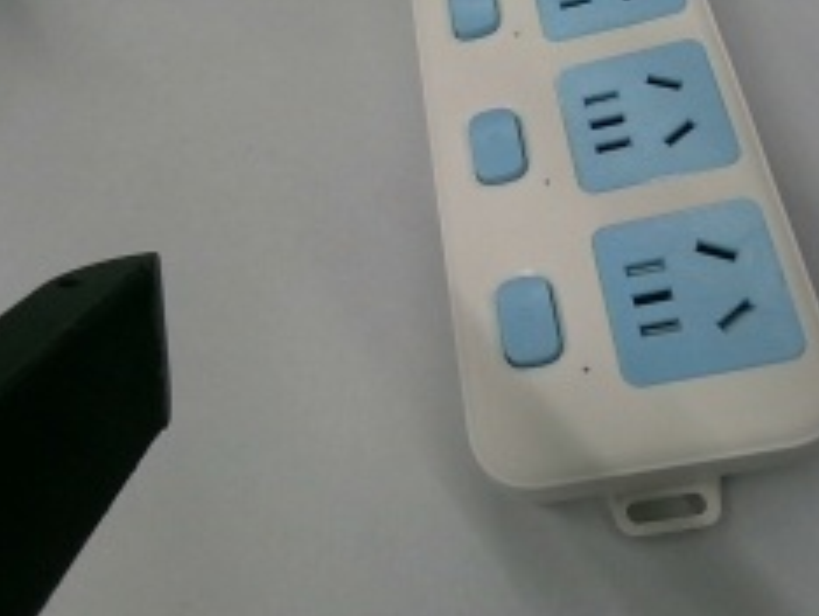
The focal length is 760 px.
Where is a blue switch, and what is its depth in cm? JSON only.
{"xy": [526, 295], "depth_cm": 15.6}
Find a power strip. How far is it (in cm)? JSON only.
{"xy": [649, 358], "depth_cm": 14.5}
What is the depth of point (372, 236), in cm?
20.5
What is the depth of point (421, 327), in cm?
19.0
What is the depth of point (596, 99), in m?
0.174
